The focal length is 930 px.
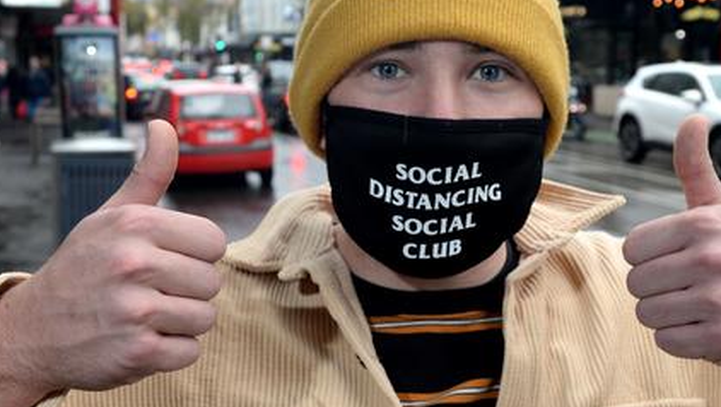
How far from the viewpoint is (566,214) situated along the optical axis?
1.91 metres

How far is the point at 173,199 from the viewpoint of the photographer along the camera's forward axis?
12049 mm

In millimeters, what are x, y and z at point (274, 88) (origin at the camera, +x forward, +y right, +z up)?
(25669, -2372, 3181)

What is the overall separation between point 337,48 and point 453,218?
387mm

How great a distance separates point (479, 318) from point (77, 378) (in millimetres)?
749

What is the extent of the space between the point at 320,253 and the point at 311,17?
0.49 m

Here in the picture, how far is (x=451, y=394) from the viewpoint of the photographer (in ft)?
5.31

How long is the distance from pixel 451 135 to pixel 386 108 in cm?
14

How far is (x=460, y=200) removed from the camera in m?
1.78

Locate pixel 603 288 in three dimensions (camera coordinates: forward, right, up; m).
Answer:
(1.74, 0.46, -0.16)

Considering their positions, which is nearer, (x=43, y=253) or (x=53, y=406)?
(x=53, y=406)

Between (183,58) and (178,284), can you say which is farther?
(183,58)

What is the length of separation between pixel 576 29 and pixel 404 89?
30847 mm

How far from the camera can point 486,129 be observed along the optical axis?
1.75 m

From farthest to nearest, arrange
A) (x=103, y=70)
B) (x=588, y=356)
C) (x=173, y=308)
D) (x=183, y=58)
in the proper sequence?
(x=183, y=58) → (x=103, y=70) → (x=588, y=356) → (x=173, y=308)

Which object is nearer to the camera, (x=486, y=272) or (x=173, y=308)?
(x=173, y=308)

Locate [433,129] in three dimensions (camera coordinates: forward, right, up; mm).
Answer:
(1725, 136, 139)

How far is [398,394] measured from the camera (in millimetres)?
1614

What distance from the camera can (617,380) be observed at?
5.38 feet

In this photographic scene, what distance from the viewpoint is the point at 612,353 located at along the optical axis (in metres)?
1.65

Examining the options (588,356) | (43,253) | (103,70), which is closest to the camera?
(588,356)

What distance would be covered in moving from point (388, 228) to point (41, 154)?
16.2 meters

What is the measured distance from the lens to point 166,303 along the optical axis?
129cm
